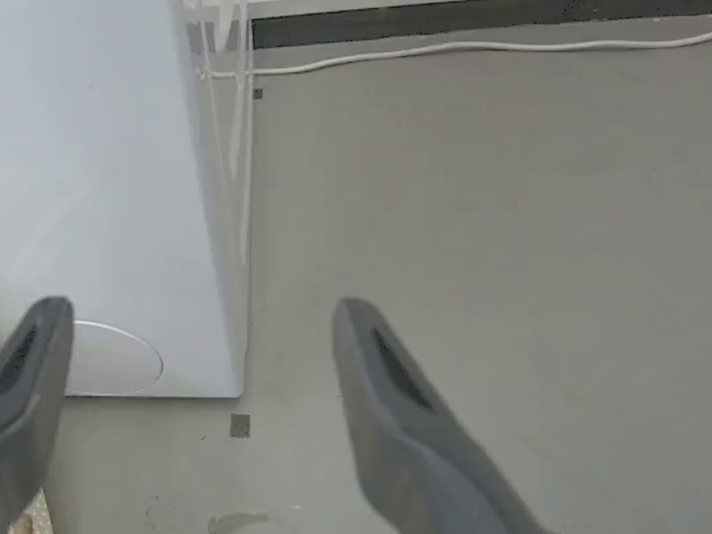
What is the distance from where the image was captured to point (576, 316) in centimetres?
63.3

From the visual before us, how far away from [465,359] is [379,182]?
0.746ft

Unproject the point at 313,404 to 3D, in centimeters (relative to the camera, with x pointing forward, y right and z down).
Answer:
(56.1, -3.6, 11.6)

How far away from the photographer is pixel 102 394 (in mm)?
503

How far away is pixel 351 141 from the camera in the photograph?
777 mm

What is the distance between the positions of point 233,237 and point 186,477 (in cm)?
20.8

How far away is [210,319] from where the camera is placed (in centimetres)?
42.9

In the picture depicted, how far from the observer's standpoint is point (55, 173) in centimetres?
31.7

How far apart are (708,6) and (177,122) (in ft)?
2.68

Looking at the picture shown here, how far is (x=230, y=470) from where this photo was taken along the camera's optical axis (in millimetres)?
516

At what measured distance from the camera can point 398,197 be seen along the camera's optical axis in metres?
0.72

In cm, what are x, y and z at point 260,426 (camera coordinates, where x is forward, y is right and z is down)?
(54.4, -7.9, 13.3)

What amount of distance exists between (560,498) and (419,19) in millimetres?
604

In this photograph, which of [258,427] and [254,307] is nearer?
[258,427]

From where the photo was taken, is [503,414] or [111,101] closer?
[111,101]

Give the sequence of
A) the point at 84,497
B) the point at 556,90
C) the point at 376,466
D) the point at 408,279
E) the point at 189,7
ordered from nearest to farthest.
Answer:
the point at 376,466, the point at 189,7, the point at 84,497, the point at 408,279, the point at 556,90

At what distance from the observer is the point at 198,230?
1.186 ft

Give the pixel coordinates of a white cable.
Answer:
(534, 47)
